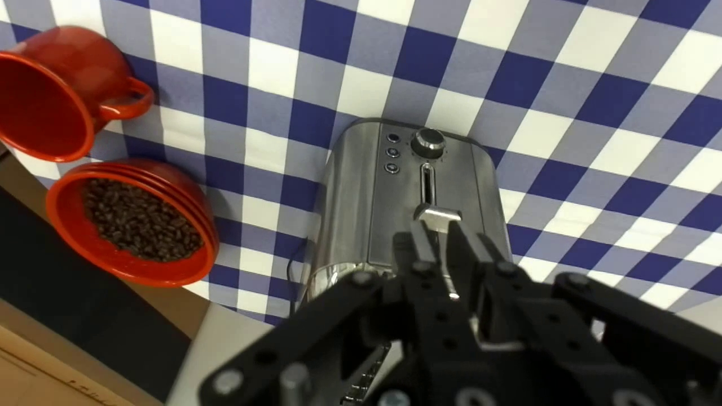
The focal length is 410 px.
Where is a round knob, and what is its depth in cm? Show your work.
Location: (428, 142)
Edges: (412, 138), (444, 148)
Apparent span = sqrt((444 - 412)^2 + (148 - 138)^2) = 34 px
Physical span: about 2.7 cm
Distance from the camera = focal length * physical span / apparent span = 410 * 2.7 / 34 = 32.6 cm
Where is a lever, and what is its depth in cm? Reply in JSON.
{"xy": [439, 214], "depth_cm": 27.7}
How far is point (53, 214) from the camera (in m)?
0.414
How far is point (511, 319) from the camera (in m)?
0.103
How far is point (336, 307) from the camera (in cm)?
10.8
